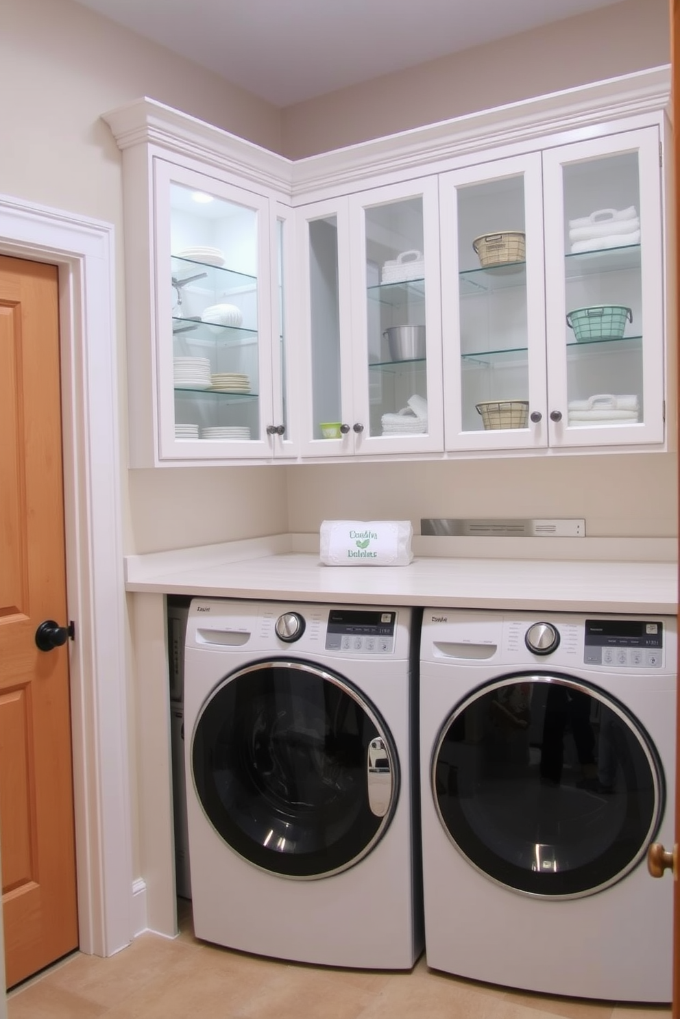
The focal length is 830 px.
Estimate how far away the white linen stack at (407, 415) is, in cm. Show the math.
Endpoints: (381, 416), (427, 416)
Real span ≈ 14.4 cm
Apparent span = 427 - 381 = 46 px
Distance = focal length × real span / apparent span = 830 × 14.4 / 46 = 259.8 cm
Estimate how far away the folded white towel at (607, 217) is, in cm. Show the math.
Endpoints: (569, 222), (636, 210)
Real span ≈ 18.8 cm
Apparent span = √((636 - 569)² + (222 - 210)²) = 68 px
Distance = focal length × real span / apparent span = 830 × 18.8 / 68 = 229.5 cm
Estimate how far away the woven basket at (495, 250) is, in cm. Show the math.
Endpoints: (472, 249), (525, 241)
Real span ≈ 15.4 cm
Apparent span = √((525 - 472)² + (249 - 241)²) = 54 px
Distance = focal length × real span / apparent span = 830 × 15.4 / 54 = 236.7 cm
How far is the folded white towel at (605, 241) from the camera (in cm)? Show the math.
Endpoints: (570, 249), (640, 237)
Real span ≈ 19.4 cm
Apparent span = √((640 - 570)² + (249 - 237)²) = 71 px
Distance = focal length × real span / apparent span = 830 × 19.4 / 71 = 226.8 cm
